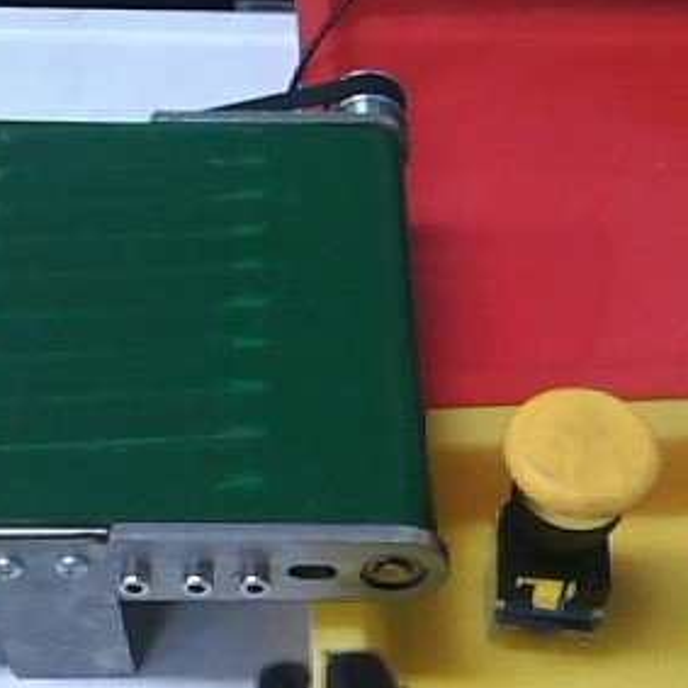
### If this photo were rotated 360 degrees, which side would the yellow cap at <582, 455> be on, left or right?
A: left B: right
B

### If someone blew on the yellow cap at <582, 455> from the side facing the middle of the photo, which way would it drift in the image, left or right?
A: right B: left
A

